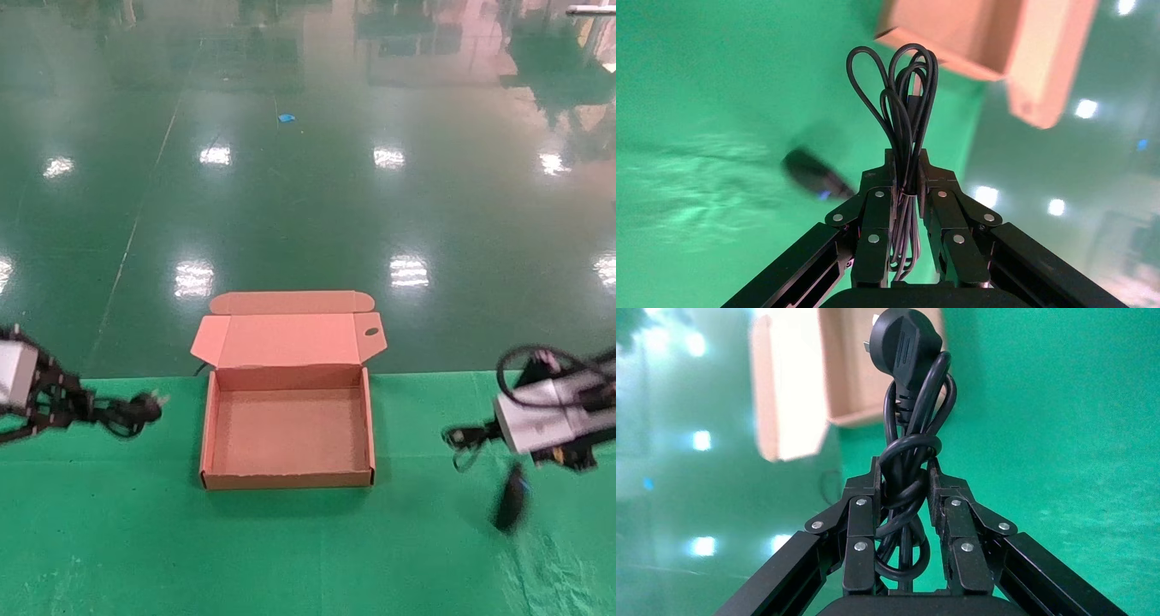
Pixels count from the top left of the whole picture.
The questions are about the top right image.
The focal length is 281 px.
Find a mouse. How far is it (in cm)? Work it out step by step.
Location: (810, 175)
Endpoints: (808, 190), (827, 165)
Apparent size = √((827 - 808)² + (190 - 165)²) = 31 px
Real size ≈ 3.9 cm
Depth = focal length · real size / apparent size = 281 · 3.9 / 31 = 35.4 cm
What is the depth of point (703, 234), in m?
0.30
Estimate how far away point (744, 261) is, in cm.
32.5
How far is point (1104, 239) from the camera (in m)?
0.68
